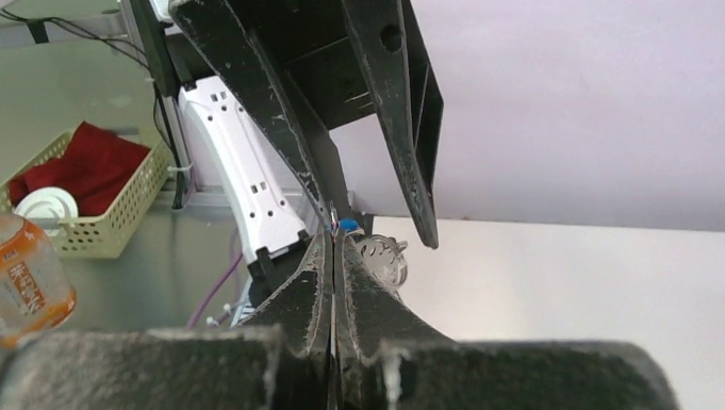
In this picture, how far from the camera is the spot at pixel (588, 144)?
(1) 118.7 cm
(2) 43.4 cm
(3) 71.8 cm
(3)
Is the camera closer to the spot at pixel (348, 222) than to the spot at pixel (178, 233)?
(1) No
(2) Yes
(2)
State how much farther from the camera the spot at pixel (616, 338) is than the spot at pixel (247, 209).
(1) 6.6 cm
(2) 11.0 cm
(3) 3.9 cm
(2)
